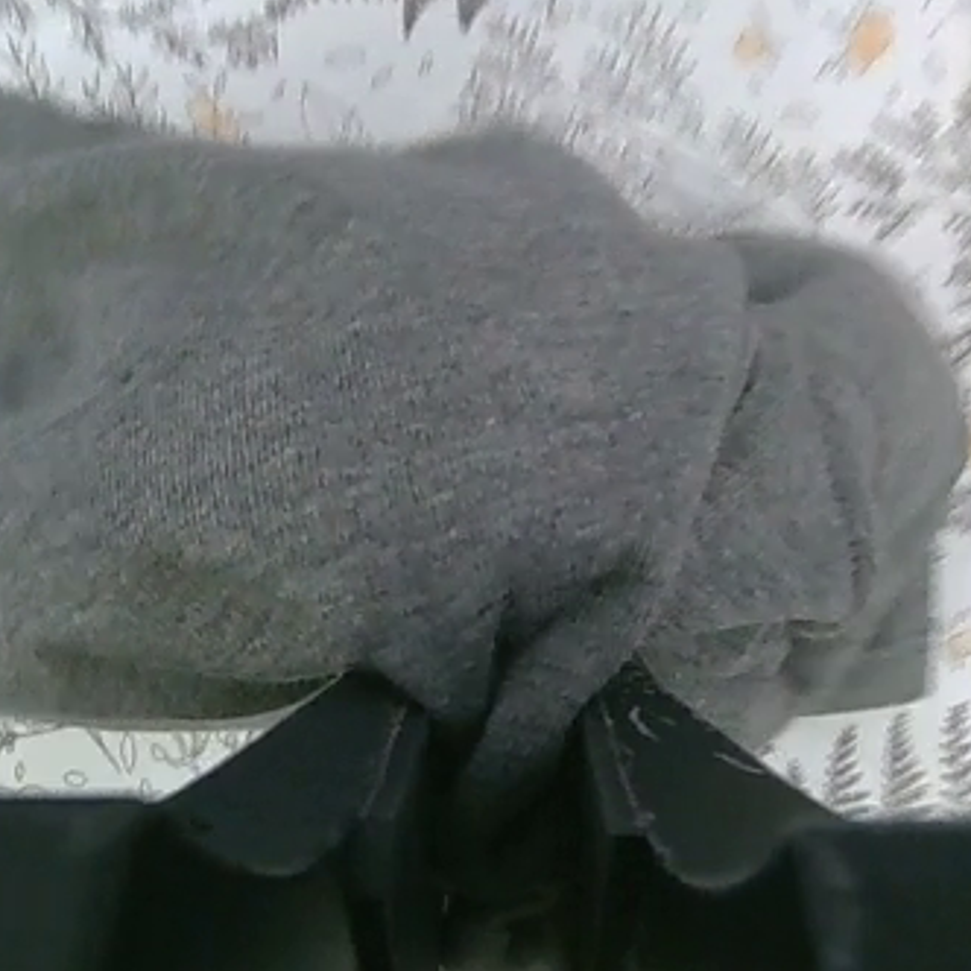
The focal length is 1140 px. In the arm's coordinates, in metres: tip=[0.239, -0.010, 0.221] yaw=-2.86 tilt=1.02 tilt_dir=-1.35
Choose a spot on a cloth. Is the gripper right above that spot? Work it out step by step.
Cloth: at (340, 446)
Spot straight below the gripper: (507, 620)
Gap right in the image ≈ -0.020 m
Gap up in the image ≈ 0.014 m
Image right, in the arm's axes = (cos(yaw), sin(yaw)) = (cos(-2.86), sin(-2.86)) = (-0.961, -0.278)
Image up, in the arm's axes = (-sin(yaw), cos(yaw)) = (0.278, -0.961)
Move = gap right × image right + gap up × image up = -0.020 × (-0.961, -0.278) + 0.014 × (0.278, -0.961) = (0.023, -0.008) m
New position = tip + move = (0.239, -0.010) + (0.023, -0.008) = (0.262, -0.018) m
Distance to move = √(0.023² + (-0.008)²) = 0.024 m
Lined up (within 0.02 m)? 0.024 ≥ 0.02, so no
